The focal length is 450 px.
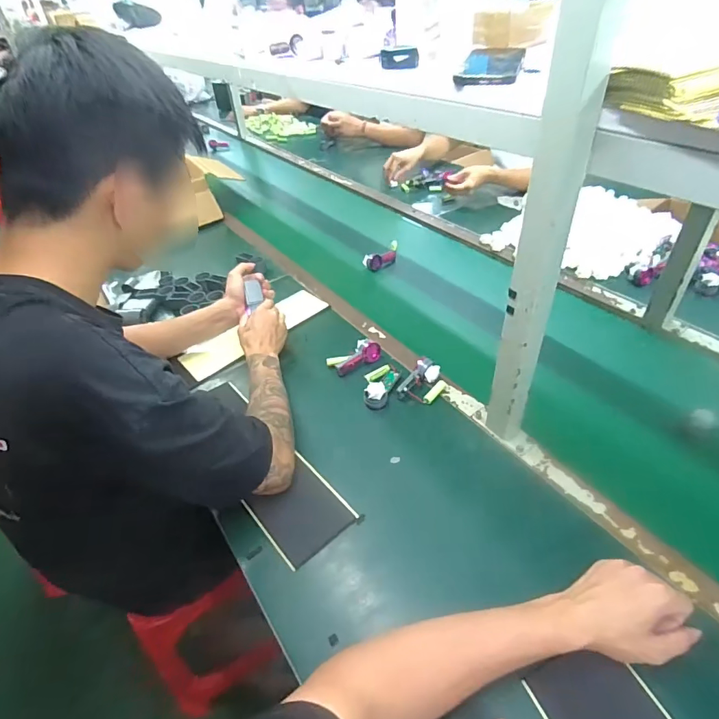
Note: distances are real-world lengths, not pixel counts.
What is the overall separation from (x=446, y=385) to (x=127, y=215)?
0.542 m

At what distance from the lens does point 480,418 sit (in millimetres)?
728

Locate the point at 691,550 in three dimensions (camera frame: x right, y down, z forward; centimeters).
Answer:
(60.3, 34.8, 81.1)

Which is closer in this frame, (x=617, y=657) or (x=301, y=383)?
(x=617, y=657)

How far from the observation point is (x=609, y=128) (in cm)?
40.8

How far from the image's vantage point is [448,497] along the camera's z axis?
643 mm

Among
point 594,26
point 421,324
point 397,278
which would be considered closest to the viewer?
point 594,26

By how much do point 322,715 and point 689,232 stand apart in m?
0.890

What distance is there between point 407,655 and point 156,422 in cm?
35.5

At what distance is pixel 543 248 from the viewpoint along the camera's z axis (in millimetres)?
483

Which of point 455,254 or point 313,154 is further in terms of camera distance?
point 313,154

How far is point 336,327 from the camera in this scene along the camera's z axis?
94.6 centimetres

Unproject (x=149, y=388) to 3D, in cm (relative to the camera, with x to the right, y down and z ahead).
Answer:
(-23.2, 3.2, 49.3)

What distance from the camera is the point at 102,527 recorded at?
0.619m

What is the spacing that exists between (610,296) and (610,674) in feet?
2.501

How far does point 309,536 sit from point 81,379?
0.342 metres

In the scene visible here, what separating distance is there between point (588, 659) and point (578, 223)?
3.642 ft

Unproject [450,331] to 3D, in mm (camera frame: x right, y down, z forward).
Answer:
(199, -61, 978)

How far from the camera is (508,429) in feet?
2.196

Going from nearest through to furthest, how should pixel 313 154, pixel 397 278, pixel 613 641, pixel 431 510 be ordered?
pixel 613 641, pixel 431 510, pixel 397 278, pixel 313 154

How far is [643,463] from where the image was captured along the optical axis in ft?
2.793

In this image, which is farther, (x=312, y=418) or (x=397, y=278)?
(x=397, y=278)

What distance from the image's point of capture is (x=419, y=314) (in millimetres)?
1019
